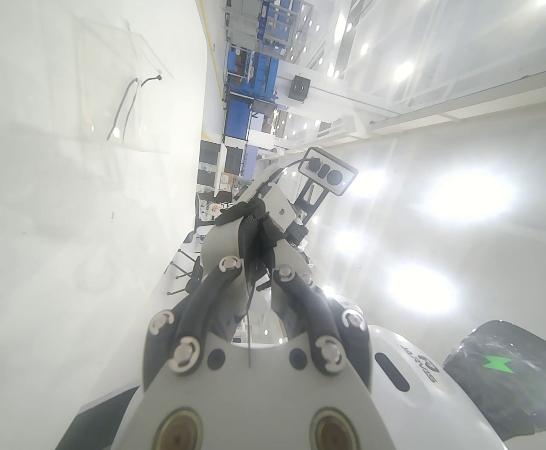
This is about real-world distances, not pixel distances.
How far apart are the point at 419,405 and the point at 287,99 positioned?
6.05 meters

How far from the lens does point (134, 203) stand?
0.914ft

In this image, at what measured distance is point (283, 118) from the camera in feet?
20.78

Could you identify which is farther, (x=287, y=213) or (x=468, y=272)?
(x=468, y=272)

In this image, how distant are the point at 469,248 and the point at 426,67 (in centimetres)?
347.1

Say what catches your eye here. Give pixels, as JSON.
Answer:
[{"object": "black zip tie", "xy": [249, 336]}]

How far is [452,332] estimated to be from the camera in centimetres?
308.3

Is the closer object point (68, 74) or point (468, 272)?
point (68, 74)

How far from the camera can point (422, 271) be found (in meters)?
3.56

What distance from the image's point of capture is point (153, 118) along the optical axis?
0.30 m

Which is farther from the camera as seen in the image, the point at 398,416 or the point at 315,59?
the point at 315,59

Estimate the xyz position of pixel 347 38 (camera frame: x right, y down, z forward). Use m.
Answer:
(2.083, -4.560, 4.700)

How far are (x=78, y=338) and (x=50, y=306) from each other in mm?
65

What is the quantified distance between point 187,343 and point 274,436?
3.4 centimetres

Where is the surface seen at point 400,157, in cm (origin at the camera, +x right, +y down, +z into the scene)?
(306.2, -146.1, 423.3)

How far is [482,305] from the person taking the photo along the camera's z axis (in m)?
2.86

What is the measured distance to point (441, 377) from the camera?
35.1cm

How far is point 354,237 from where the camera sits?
15.930 feet
